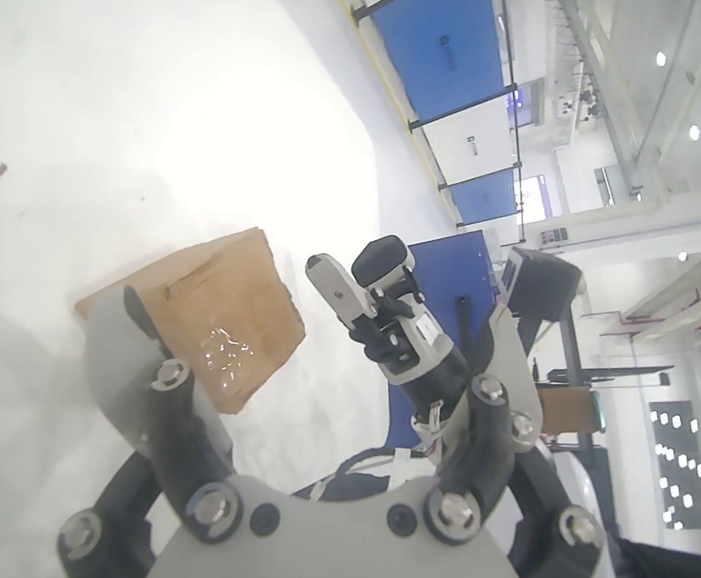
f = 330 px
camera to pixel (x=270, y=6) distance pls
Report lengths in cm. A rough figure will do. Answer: 40
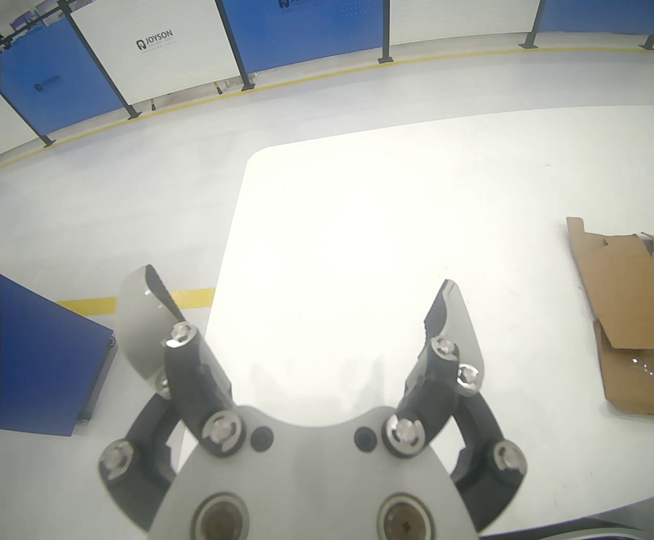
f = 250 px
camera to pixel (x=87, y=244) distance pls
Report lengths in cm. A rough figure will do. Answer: 161
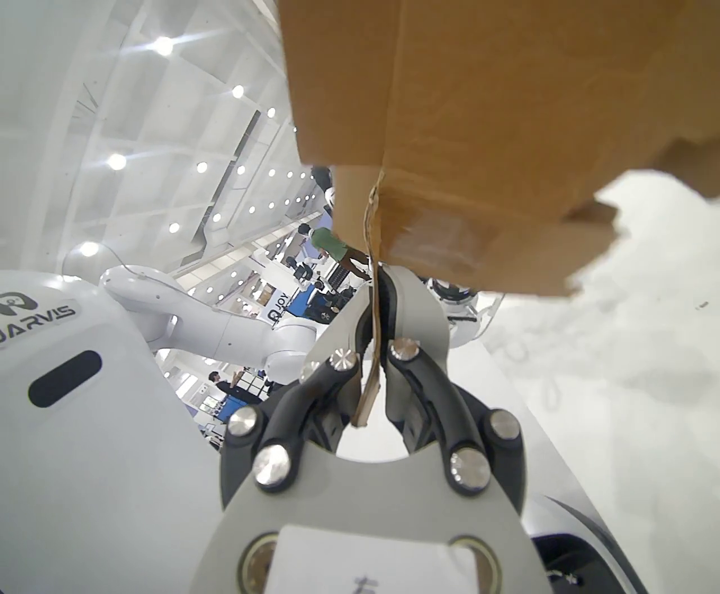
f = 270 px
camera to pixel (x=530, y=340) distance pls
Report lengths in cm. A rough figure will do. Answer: 41
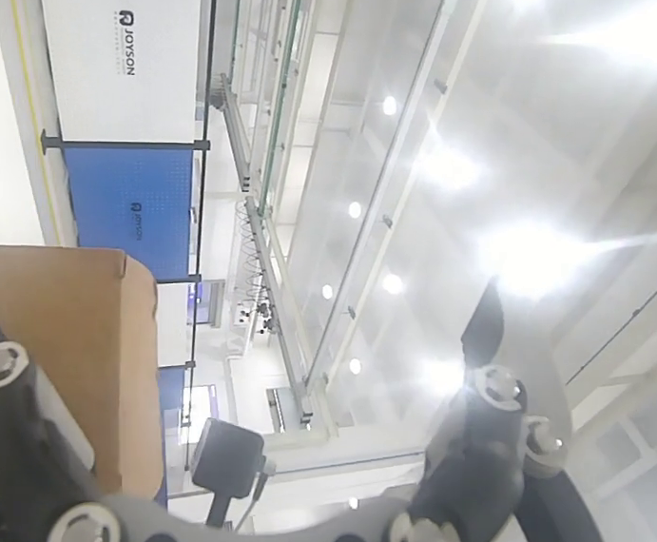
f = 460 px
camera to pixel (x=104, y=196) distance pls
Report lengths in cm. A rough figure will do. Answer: 332
